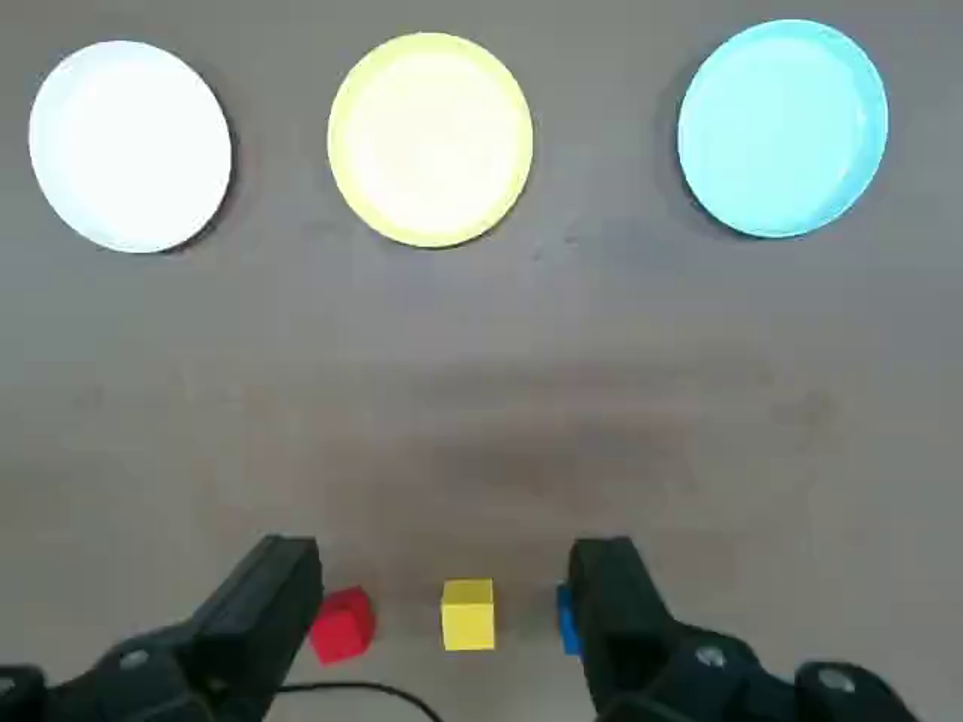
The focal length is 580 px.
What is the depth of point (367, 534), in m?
0.599
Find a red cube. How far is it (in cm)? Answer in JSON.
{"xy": [343, 623], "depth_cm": 55.6}
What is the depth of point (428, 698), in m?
0.628
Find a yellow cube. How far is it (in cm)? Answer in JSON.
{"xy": [468, 614], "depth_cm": 55.6}
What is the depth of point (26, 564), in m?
0.613
